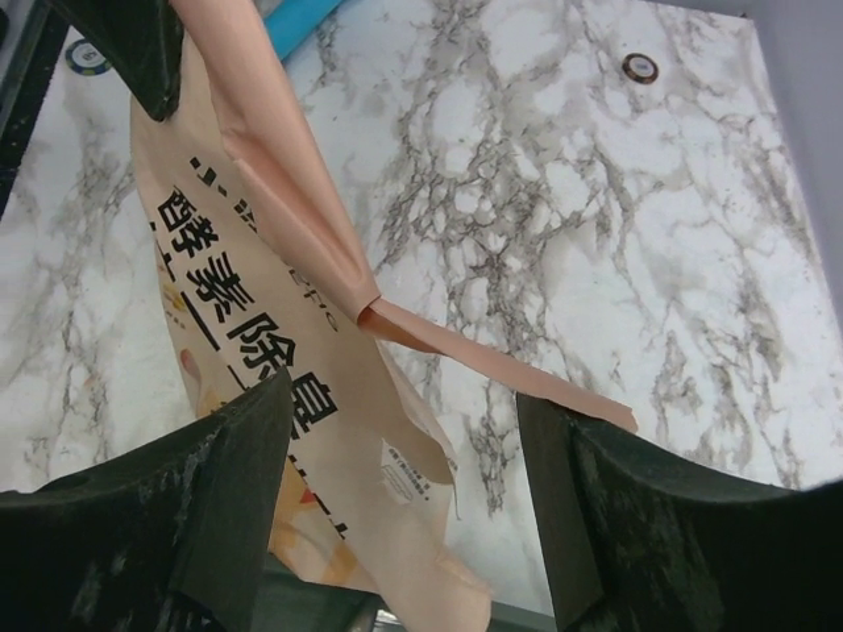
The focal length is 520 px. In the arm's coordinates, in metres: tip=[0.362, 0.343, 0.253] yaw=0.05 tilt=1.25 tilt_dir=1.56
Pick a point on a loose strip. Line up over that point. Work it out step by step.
Loose strip: pixel (501, 369)
Going straight down, the gripper lands at: (403, 387)
Offset right in the image ≈ 0.019 m
Offset up in the image ≈ -0.003 m
Image right, in the arm's axes = (cos(yaw), sin(yaw)) = (cos(0.05), sin(0.05)) = (0.999, 0.050)
Image up, in the arm's axes = (-sin(yaw), cos(yaw)) = (-0.050, 0.999)
Move = offset right × image right + offset up × image up = 0.019 × (0.999, 0.050) + (-0.003) × (-0.050, 0.999) = (0.019, -0.002) m
Goal = tip + move = (0.362, 0.343) + (0.019, -0.002) = (0.381, 0.341) m
Length of the move = √(0.019² + (-0.002)²) = 0.019 m
Lined up before moving (within 0.02 m)? 0.019 < 0.02, so yes
